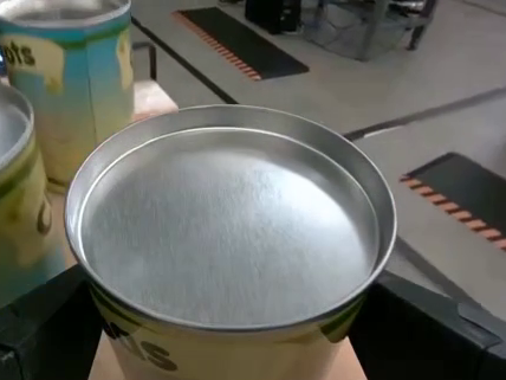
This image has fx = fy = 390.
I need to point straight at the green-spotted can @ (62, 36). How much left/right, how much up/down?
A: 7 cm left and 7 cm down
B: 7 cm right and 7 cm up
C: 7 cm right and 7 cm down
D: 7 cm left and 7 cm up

D

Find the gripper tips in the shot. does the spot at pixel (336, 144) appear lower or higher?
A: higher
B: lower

A

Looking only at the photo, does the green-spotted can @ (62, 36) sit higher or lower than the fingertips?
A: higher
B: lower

A

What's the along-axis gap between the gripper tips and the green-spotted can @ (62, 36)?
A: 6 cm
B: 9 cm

B

